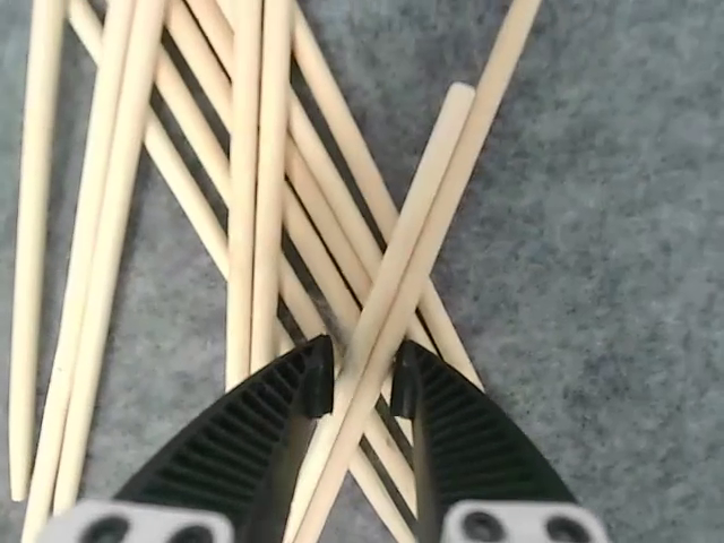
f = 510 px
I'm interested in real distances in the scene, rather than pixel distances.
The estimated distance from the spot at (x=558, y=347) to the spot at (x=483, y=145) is 5 centimetres.
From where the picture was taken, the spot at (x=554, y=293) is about 13 centimetres away.
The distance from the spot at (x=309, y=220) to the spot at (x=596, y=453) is 10 centimetres.
